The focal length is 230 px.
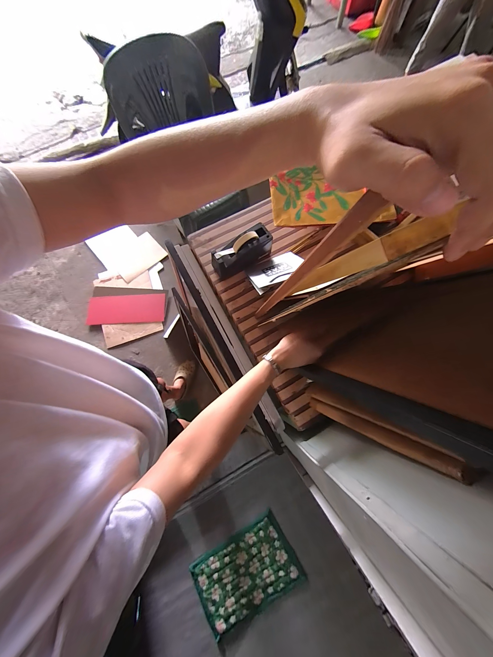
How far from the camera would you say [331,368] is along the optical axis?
1.404 feet

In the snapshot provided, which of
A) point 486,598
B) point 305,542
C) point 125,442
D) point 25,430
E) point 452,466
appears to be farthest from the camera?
point 305,542

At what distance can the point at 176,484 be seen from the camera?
1.087 ft

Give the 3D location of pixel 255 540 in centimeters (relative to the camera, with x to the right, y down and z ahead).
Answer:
(4.8, 111.2, 121.4)

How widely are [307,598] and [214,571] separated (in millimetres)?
502

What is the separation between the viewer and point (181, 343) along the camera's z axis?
149.6 centimetres

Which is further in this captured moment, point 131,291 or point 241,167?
point 131,291

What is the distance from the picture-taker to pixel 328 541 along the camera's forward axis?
1.17 meters

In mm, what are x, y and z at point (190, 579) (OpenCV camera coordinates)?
(-288, 1292, 1192)

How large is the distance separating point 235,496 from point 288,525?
1.018ft

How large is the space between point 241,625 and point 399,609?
141.9 centimetres

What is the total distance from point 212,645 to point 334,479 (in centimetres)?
155.4

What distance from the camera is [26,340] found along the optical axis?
0.26 m

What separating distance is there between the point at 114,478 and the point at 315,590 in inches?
62.95

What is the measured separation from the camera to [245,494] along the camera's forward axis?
1.29m

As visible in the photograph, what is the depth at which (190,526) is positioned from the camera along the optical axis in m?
1.23

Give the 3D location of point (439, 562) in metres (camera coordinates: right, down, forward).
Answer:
(0.150, 0.182, 0.180)

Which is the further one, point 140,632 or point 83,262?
point 83,262

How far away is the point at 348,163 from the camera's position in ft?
0.42

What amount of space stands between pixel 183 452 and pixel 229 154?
0.39 metres

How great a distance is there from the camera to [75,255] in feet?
5.69

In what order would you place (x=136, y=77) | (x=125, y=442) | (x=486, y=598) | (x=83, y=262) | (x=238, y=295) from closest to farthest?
(x=486, y=598) → (x=125, y=442) → (x=238, y=295) → (x=136, y=77) → (x=83, y=262)

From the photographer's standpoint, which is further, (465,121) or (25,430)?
(25,430)
